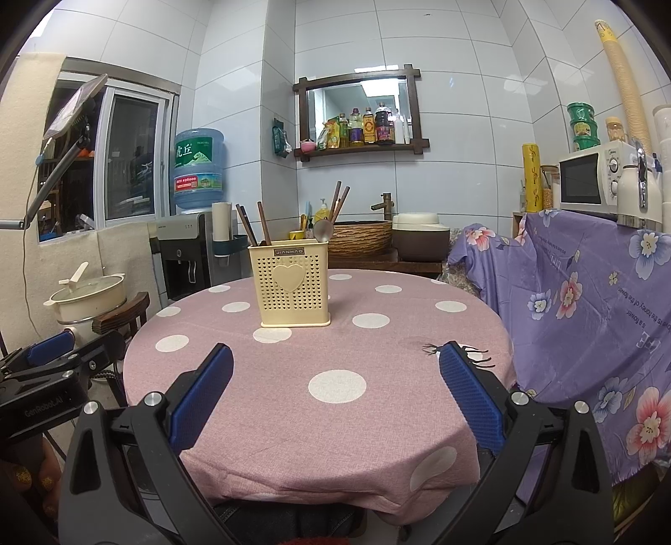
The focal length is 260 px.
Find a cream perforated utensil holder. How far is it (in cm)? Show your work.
Position in the image: (289, 269)
Edge pixels: (255, 284), (327, 282)
Span in pixels = √((327 − 255)² + (284 − 282)²) = 72 px
True span ≈ 13.1 cm
Distance = focal length × true span ÷ span in pixels = 260 × 13.1 ÷ 72 = 47.3 cm
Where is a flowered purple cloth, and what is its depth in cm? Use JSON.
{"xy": [550, 282], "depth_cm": 74.5}
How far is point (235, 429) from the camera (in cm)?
21.9
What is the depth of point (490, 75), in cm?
99.7
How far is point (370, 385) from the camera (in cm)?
29.3
